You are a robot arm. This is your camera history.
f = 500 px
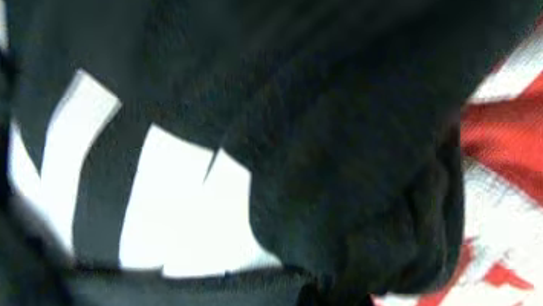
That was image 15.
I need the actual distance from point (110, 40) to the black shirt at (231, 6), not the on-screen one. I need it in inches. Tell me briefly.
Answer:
Roughly 1.3 in in a straight line.
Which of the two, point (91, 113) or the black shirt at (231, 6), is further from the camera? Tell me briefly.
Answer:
The farther one is point (91, 113).
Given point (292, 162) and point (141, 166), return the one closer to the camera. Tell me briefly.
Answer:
It looks like point (292, 162) is nearer.
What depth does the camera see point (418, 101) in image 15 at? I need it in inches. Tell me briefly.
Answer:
Roughly 3.9 in from the viewpoint.
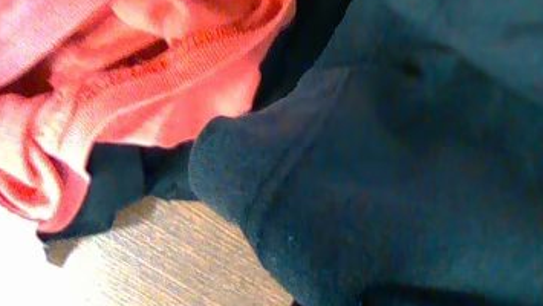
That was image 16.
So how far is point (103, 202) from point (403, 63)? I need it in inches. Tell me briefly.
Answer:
~6.6 in
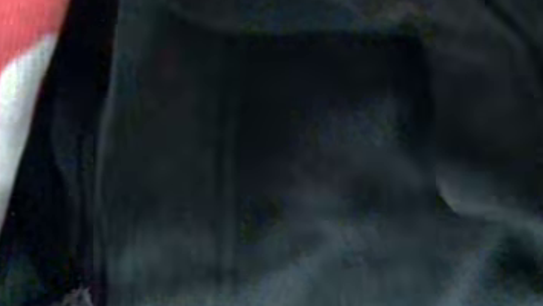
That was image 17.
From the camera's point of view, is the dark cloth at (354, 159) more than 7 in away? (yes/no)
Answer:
No
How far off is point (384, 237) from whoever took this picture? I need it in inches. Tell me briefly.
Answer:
3.7 in.
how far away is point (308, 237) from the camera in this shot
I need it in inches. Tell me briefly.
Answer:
The camera is 3.7 in from point (308, 237).
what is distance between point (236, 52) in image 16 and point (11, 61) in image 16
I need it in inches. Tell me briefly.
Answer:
I'd say 4.2 in.
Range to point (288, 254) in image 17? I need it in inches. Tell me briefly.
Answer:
Its depth is about 3.7 in.
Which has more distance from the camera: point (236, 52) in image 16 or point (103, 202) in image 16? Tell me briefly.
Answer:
Looks like point (103, 202) in image 16.
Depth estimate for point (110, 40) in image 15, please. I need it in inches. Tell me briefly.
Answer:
About 4.9 in.
